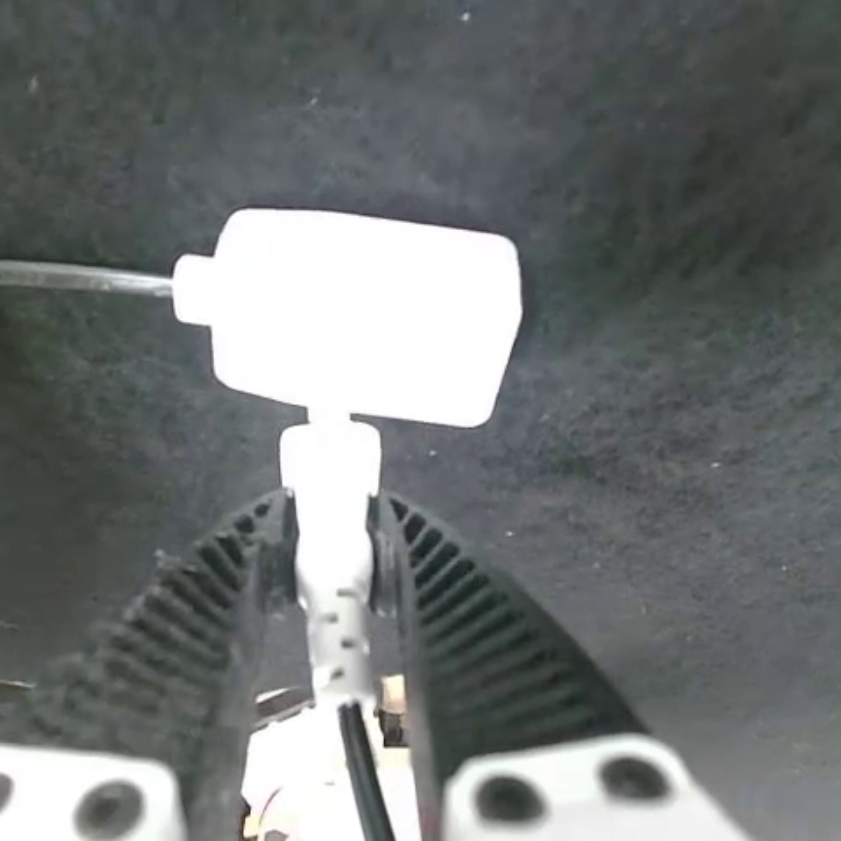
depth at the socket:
127 mm
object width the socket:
32 mm
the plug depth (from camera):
128 mm
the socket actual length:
58 mm
